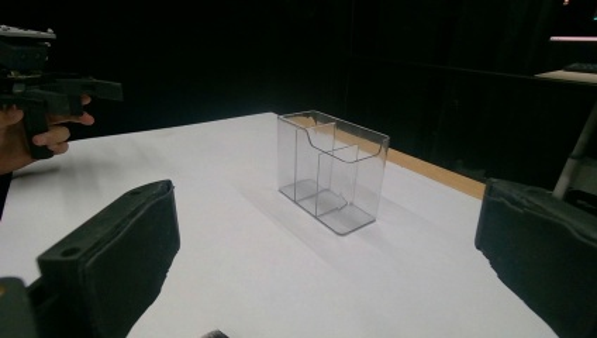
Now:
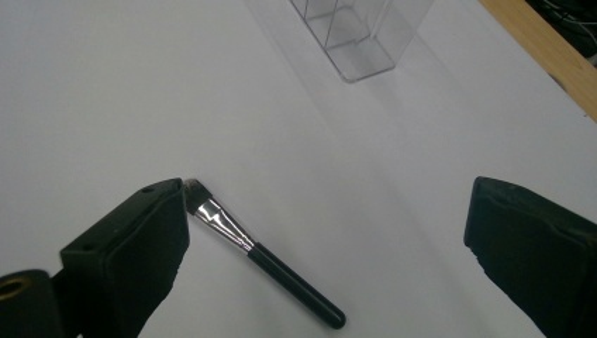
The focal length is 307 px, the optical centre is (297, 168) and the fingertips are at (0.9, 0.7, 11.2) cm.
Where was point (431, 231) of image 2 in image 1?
out of view
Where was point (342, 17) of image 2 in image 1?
[324, 196]
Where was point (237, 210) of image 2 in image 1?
out of view
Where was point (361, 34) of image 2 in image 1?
[340, 203]
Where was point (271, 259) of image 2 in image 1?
out of view
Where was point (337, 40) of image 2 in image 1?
[324, 209]
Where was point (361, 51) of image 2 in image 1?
[344, 213]
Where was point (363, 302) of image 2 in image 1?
out of view
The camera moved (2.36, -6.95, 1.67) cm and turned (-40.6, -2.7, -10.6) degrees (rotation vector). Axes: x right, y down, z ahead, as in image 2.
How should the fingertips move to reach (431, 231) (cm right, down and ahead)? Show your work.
In image 1: out of view, so can't triangulate
Depth ≈ 23.1 cm
Right of the camera = (x − centre x) × depth ÷ focal length = (431 − 297) × 23.1 ÷ 307 = 10.1 cm
Down from the camera = (y − centre y) × depth ÷ focal length = (231 − 168) × 23.1 ÷ 307 = 4.7 cm
From the fingertips = (right, down, depth) − fingertips = (10.1, 4.7, 23.1) − (0.9, 0.7, 11.2) = (9.2, 4.0, 11.9) cm
Would the fingertips close on that exact spot? no
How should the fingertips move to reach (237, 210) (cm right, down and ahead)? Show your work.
In image 1: out of view, so can't triangulate
Depth ≈ 21.9 cm
Right of the camera = (x − centre x) × depth ÷ focal length = (237 − 297) × 21.9 ÷ 307 = -4.3 cm
Down from the camera = (y − centre y) × depth ÷ focal length = (210 − 168) × 21.9 ÷ 307 = 3.0 cm
From the fingertips = (right, down, depth) − fingertips = (-4.3, 3.0, 21.9) − (0.9, 0.7, 11.2) = (-5.2, 2.3, 10.7) cm
Would the fingertips close on that exact spot? no
